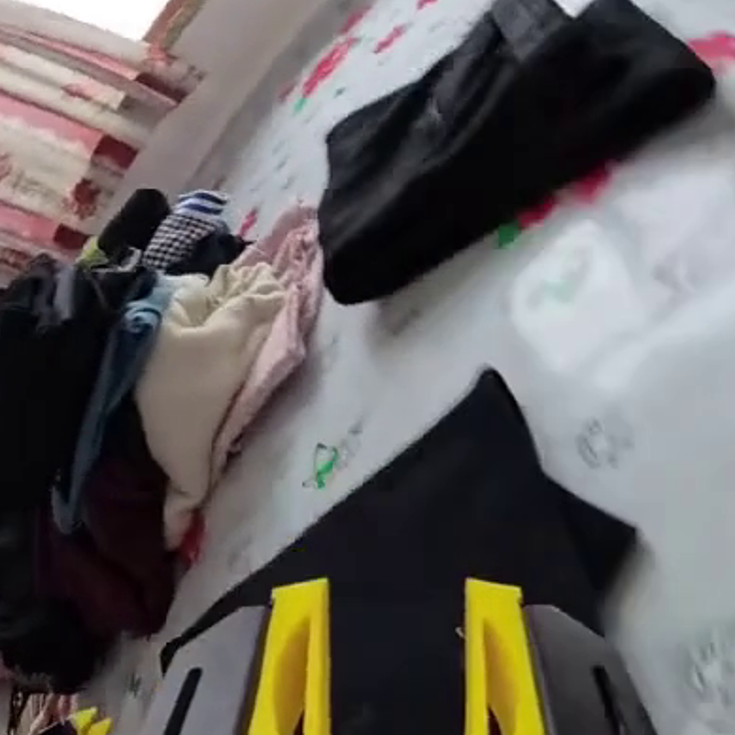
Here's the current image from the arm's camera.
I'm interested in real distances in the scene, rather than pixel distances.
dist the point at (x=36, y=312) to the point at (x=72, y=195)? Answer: 152.5 centimeters
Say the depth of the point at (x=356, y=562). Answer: 42.3 centimeters
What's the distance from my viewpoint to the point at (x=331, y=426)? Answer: 58.4 centimeters
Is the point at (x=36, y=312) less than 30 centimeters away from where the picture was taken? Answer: No
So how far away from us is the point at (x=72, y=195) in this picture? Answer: 187.6 centimeters
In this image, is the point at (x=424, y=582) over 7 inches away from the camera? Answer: Yes
